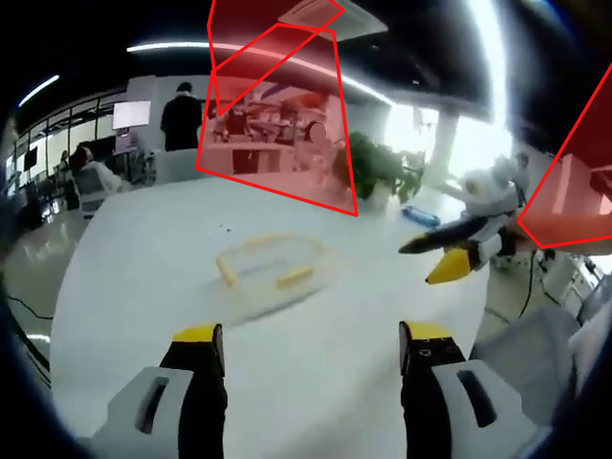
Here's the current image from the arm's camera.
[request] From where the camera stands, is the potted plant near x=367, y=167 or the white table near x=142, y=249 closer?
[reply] the white table
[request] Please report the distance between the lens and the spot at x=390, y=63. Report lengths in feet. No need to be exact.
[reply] approximately 9ft
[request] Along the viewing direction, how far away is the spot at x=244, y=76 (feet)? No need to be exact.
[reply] approximately 13ft
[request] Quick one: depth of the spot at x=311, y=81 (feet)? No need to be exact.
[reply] approximately 15ft
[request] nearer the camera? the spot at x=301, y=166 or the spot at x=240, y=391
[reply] the spot at x=240, y=391
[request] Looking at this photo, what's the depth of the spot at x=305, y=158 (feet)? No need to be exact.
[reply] approximately 7ft
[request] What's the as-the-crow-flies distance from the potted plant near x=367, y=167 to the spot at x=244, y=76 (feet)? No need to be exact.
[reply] approximately 17ft
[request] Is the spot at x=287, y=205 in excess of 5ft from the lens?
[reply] no
